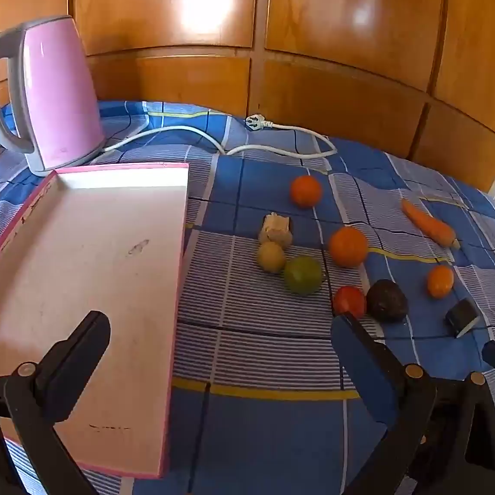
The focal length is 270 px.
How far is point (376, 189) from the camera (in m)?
0.355
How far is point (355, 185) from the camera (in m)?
0.344
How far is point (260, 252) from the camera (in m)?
0.230
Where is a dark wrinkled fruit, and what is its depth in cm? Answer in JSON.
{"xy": [386, 301], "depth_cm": 18.8}
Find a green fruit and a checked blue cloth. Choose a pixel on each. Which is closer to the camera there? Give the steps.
Green fruit: pixel (302, 272), depth ≈ 20.4 cm
Checked blue cloth: pixel (268, 414), depth ≈ 13.9 cm
Depths: 13.9 < 20.4
Closer: checked blue cloth
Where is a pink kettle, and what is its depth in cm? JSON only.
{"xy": [50, 83], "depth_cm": 25.9}
